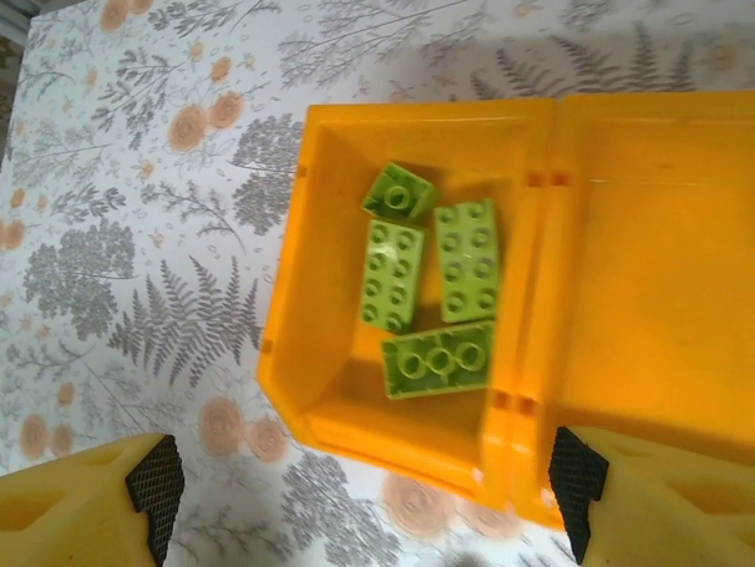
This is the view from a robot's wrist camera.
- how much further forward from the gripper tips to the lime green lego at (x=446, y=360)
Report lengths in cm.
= 14.0
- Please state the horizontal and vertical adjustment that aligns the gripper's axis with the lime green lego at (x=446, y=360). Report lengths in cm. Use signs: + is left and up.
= (-4.5, -8.0)
